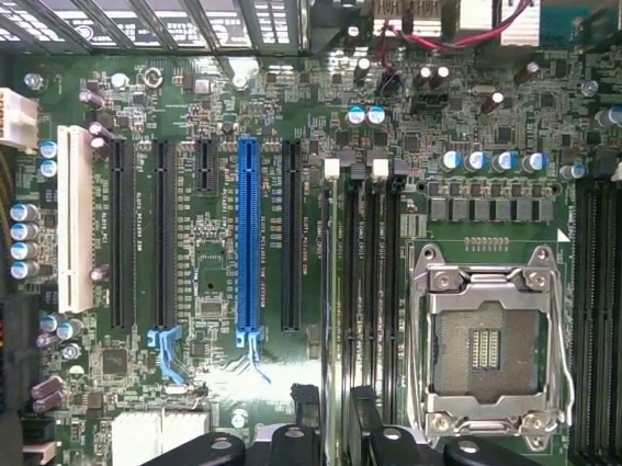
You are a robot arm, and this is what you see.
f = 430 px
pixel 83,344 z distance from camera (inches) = 8
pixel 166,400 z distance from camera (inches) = 8
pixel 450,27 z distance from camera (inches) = 8
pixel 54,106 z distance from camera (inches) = 8
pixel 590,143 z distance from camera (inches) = 8
